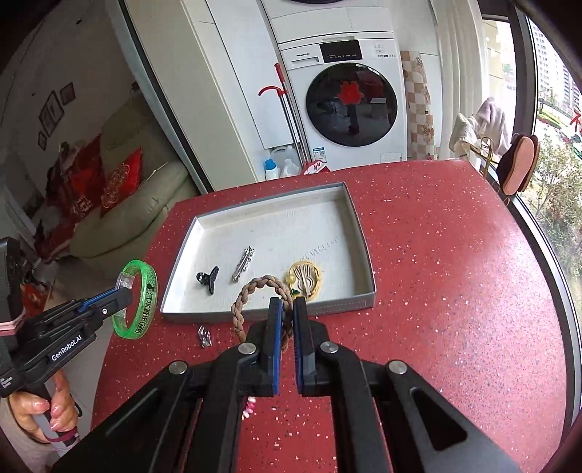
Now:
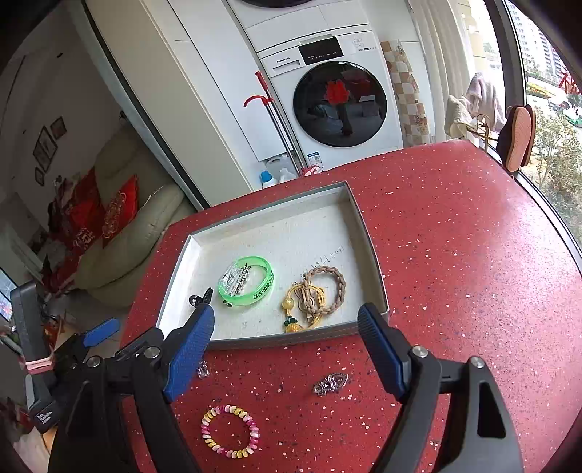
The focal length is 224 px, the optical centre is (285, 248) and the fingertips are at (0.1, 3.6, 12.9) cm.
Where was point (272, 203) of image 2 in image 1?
[276, 195]
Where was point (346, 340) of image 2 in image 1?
[337, 318]
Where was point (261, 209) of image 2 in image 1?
[266, 200]
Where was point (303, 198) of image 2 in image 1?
[305, 193]
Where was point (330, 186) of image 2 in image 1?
[331, 184]
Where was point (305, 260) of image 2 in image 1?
[303, 247]
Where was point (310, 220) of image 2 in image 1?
[309, 213]
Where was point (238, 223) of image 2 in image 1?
[243, 210]
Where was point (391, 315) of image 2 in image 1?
[377, 306]
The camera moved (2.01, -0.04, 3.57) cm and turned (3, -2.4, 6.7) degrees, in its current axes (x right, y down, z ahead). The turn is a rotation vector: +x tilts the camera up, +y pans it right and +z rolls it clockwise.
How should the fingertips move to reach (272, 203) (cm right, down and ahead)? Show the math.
In image 1: (276, 195)
Lens distortion: small
With the camera's turn undone = (276, 195) rotated by (-3, 2.4, -6.7) degrees = (280, 208)
Parallax in x = 280 - 272 = 8 px, too small to triangulate
Estimated depth: about 34.8 cm
Right of the camera = (x - centre x) * depth / focal length = (272 - 285) * 34.8 / 224 = -2.0 cm
Down from the camera = (y - centre y) * depth / focal length = (203 - 248) * 34.8 / 224 = -7.0 cm
From the fingertips = (right, down, depth) - fingertips = (-2.0, -7.0, 34.8) - (0.1, 3.6, 12.9) = (-2.1, -10.6, 21.9) cm
Would the fingertips close on that exact spot? no
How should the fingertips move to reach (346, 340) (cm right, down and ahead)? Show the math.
In image 1: (337, 318)
Lens distortion: too large to triangulate
Estimated depth: about 20.3 cm
Right of the camera: about 6.1 cm
Down from the camera: about 9.1 cm
From the fingertips = (right, down, depth) - fingertips = (6.1, 9.1, 20.3) - (0.1, 3.6, 12.9) = (6.0, 5.5, 7.4) cm
Would the fingertips close on that exact spot? no
